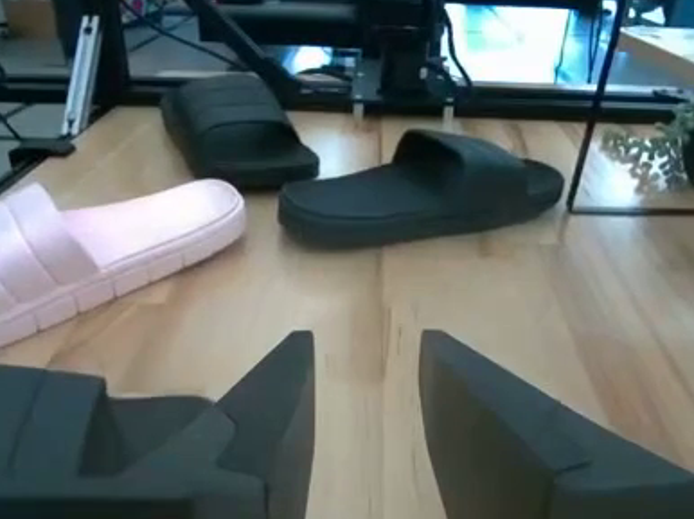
* **the pink slide at [26, 263] approach depth from the gripper tips:** 20.3 cm
* **lateral correction for the textured sole at [78, 299]:** Left
* **the pink slide at [26, 263] left or right of hand:** Left
